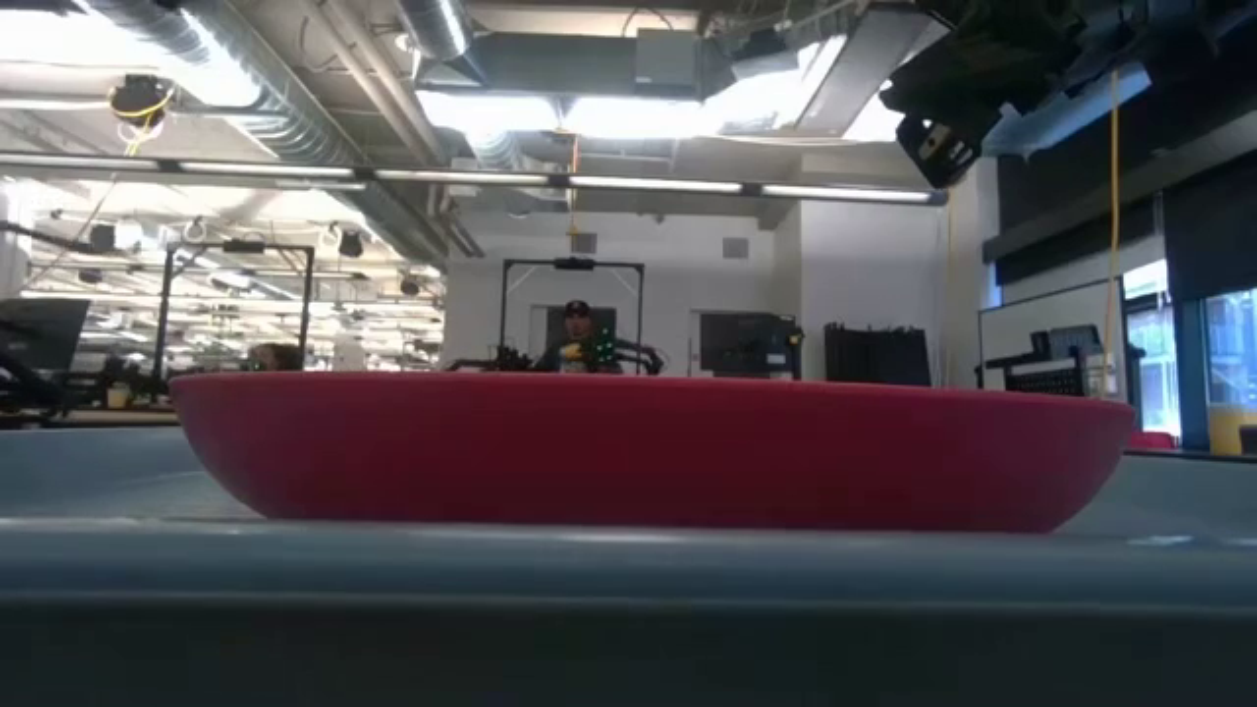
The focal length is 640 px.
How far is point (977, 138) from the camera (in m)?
0.378
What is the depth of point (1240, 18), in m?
0.393
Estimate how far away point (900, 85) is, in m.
0.333
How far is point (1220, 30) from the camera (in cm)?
40.5
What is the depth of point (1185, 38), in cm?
38.3
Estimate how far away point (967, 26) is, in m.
0.335
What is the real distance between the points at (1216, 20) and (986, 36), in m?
0.184
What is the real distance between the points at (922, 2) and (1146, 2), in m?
0.116
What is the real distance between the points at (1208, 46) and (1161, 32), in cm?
3.2
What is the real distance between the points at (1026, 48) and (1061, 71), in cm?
4.2
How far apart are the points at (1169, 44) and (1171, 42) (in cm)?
0.2
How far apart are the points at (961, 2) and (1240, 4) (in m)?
0.160
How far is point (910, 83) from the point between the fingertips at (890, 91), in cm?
1.2
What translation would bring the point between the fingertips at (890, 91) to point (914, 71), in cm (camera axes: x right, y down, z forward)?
0.9, -0.6, -0.9
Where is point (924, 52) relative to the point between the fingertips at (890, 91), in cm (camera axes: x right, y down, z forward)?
1.5, -1.8, -0.7
